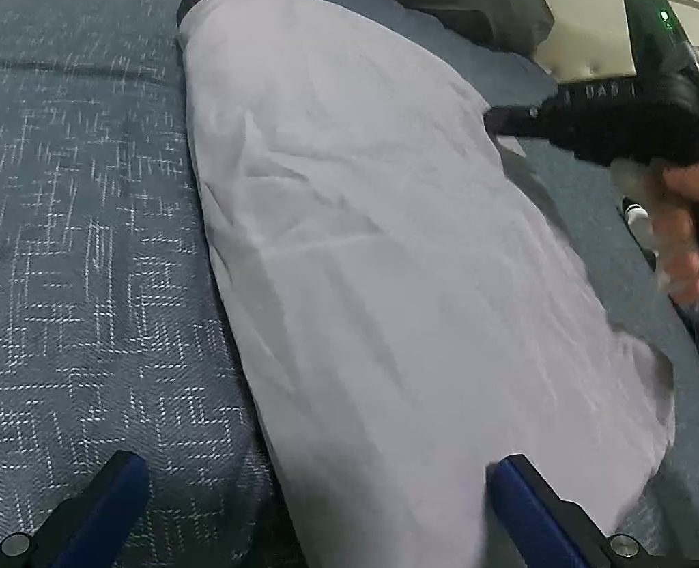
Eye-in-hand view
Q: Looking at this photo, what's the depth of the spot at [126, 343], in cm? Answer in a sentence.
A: The distance between the lens and the spot at [126, 343] is 12.9 centimetres.
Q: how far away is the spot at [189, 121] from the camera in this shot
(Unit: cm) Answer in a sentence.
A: Along the camera's viewing axis, the spot at [189, 121] is 18.2 centimetres out.
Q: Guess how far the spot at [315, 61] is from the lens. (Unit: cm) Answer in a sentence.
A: From where the picture was taken, the spot at [315, 61] is about 19.4 centimetres away.
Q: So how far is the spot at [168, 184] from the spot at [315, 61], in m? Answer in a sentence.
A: The estimated distance from the spot at [315, 61] to the spot at [168, 184] is 0.097 metres.
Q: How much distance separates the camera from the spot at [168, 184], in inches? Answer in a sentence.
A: Seen from the camera, the spot at [168, 184] lies at a depth of 6.8 inches.
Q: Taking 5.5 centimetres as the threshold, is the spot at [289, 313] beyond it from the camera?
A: Yes.
